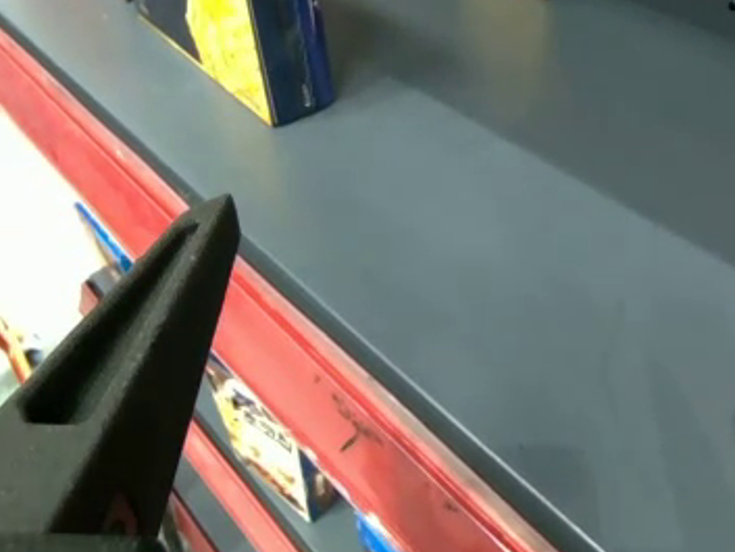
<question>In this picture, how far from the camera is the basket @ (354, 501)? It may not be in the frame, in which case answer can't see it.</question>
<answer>can't see it</answer>
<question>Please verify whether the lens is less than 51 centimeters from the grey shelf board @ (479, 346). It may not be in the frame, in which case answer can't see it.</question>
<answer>Yes</answer>
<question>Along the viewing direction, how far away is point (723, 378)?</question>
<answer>21.0 centimeters</answer>
